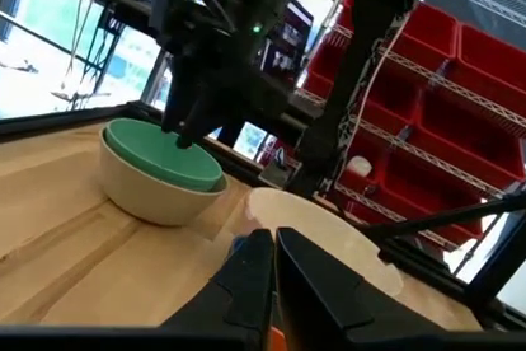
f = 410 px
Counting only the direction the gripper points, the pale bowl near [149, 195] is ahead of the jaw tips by 32.6 centimetres.
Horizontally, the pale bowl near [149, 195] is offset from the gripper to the left.
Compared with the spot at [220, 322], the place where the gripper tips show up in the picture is higher.
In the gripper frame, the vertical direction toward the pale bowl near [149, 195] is down.
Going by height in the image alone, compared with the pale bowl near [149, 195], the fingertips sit lower.
